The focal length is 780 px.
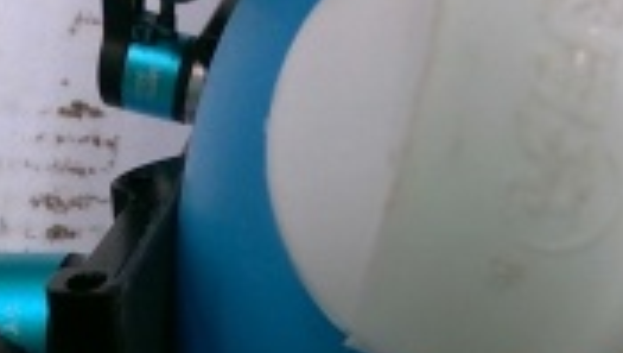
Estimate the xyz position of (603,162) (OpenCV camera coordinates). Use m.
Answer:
(0.023, -0.001, 0.060)

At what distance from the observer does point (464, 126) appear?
0.061 m

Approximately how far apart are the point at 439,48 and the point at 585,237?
0.019 metres

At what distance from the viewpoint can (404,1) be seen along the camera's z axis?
68mm

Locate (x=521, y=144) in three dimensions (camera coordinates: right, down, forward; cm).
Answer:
(1.7, -0.2, 6.0)

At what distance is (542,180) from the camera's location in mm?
61

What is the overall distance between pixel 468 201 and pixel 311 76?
0.019 metres

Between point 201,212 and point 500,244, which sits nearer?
point 500,244

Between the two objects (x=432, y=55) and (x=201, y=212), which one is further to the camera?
(x=201, y=212)

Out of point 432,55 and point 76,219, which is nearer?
point 432,55

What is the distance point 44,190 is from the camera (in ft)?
0.931

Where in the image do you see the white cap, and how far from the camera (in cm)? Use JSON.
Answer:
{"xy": [503, 144], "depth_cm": 6.1}

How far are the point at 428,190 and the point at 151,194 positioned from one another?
0.045 metres

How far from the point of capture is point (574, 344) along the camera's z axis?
0.215 feet

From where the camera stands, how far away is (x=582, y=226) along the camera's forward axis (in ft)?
0.202

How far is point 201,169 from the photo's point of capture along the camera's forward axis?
87 millimetres

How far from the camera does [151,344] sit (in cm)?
8.4

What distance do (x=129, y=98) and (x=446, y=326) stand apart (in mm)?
112
